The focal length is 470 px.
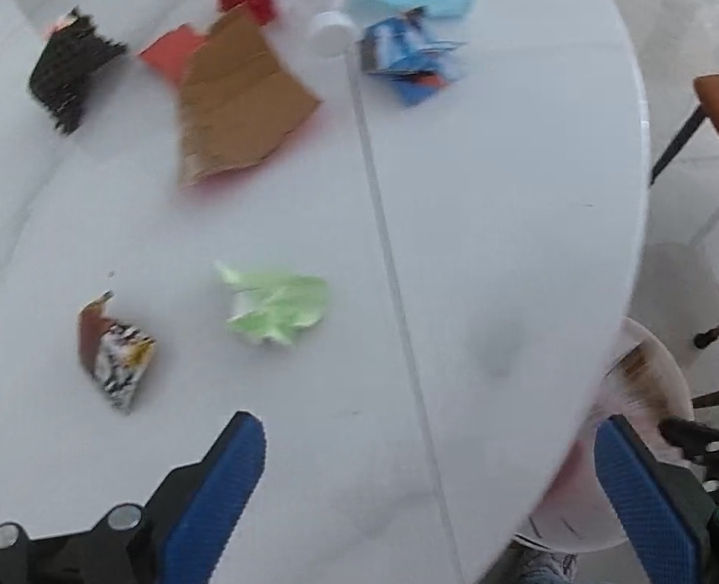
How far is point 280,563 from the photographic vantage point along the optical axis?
0.203 metres

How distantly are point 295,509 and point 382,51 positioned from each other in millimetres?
266

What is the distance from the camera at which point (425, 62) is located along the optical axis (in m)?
0.274

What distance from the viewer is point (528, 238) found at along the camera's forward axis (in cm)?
24.1

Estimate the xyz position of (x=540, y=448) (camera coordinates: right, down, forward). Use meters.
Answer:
(0.085, 0.075, 0.203)

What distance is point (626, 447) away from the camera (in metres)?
0.087

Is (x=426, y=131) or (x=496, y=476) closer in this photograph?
(x=496, y=476)

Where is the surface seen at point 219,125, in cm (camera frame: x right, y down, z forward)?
(-10.0, -11.5, 30.2)

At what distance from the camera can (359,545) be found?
0.201 m

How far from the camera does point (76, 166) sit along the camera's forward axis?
1.065 ft

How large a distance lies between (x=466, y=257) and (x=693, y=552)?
19.8 centimetres

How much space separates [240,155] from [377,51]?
0.354 ft

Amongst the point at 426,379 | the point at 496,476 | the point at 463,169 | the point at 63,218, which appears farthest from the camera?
the point at 63,218

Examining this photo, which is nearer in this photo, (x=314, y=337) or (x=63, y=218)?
(x=314, y=337)

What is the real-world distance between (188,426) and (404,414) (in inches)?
4.62

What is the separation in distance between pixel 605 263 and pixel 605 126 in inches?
4.02

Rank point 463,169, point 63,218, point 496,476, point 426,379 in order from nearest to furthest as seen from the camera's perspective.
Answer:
point 496,476, point 426,379, point 463,169, point 63,218

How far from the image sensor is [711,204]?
0.994 meters

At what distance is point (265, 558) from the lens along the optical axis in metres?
0.205

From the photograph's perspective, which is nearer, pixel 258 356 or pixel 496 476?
pixel 496 476

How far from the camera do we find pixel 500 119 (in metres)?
0.272

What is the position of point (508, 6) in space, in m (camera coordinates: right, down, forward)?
(0.111, -0.233, 0.313)

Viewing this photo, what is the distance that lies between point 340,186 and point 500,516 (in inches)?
7.86
